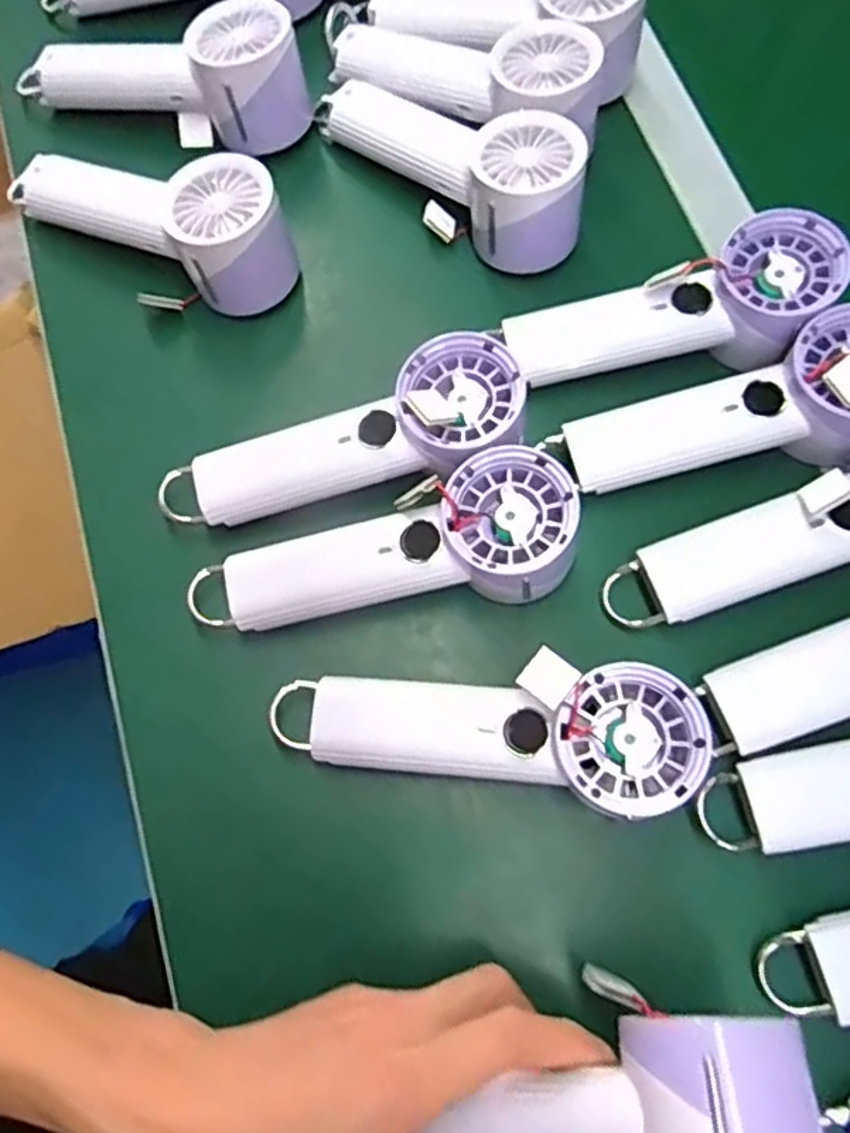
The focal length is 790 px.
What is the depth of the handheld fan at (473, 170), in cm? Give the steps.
Edges: (317, 120), (588, 165)
True size: about 16.2 cm
Size in pixels = sqrt((588 - 317)^2 + (165 - 120)^2) = 275 px
Depth = focal length * true size / size in pixels = 790 * 16.2 / 275 = 46.5 cm
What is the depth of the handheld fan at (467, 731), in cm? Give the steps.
Edges: (280, 688), (711, 766)
True size: about 20.3 cm
Size in pixels = sqrt((711 - 280)^2 + (766 - 688)^2) = 438 px
Depth = focal length * true size / size in pixels = 790 * 20.3 / 438 = 36.6 cm
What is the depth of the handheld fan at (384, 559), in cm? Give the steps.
Edges: (189, 582), (577, 539)
True size: about 19.2 cm
Size in pixels = sqrt((577 - 189)^2 + (582 - 539)^2) = 390 px
Depth = focal length * true size / size in pixels = 790 * 19.2 / 390 = 38.9 cm
